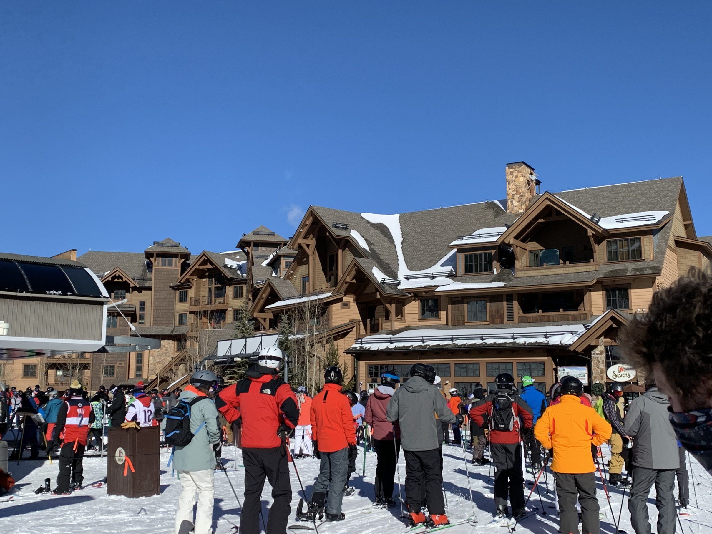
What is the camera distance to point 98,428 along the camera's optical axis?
61.9ft

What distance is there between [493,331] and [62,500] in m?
21.4

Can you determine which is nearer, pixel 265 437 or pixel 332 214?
pixel 265 437

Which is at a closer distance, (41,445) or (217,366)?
(41,445)

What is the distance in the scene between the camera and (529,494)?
31.5 ft

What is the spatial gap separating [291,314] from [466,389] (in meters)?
11.1

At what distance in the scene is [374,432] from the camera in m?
10.6

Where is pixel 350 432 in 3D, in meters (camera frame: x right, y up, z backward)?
(-0.08, -2.29, -9.51)

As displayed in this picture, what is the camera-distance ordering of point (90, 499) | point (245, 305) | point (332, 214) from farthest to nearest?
point (245, 305), point (332, 214), point (90, 499)

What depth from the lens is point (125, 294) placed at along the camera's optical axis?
53.7 m

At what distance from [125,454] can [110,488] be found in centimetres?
74

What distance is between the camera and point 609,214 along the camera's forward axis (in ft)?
103

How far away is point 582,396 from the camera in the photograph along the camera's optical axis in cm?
1179

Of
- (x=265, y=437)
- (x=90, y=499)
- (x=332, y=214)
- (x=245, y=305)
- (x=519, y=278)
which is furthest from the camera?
(x=245, y=305)

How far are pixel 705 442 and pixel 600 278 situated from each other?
2809cm

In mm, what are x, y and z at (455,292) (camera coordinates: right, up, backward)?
(4576, -1191, -31812)

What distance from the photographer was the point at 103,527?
29.3ft

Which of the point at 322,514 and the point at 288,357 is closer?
the point at 322,514

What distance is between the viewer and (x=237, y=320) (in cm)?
4707

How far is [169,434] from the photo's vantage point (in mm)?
7933

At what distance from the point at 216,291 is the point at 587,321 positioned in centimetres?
2961

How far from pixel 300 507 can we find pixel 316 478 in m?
1.14

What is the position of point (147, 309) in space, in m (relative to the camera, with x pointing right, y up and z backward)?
(-16.09, -3.32, -53.28)
